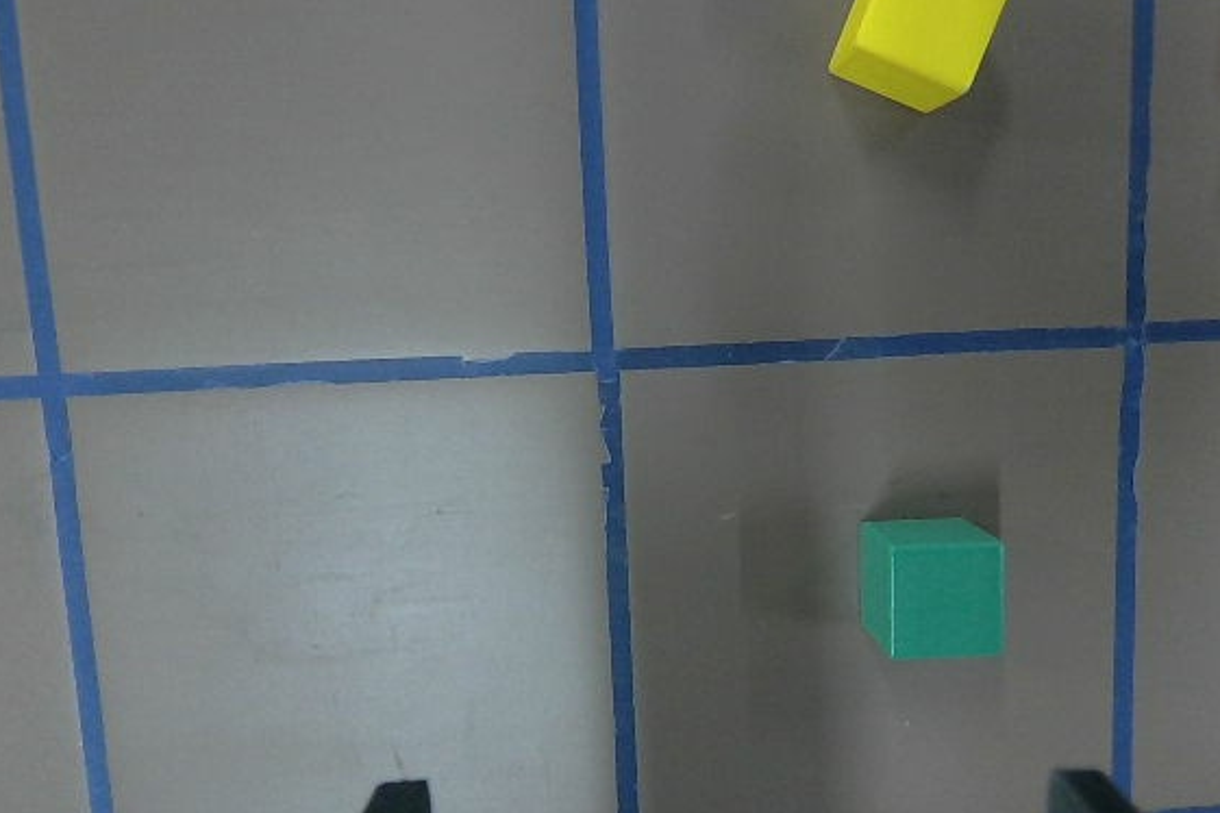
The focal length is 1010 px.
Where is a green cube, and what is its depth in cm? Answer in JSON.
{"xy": [929, 588], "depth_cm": 41.6}
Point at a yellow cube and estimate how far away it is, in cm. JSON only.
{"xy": [920, 16], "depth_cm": 38.6}
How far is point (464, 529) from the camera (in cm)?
45.1
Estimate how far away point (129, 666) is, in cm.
45.0
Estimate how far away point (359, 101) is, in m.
0.423
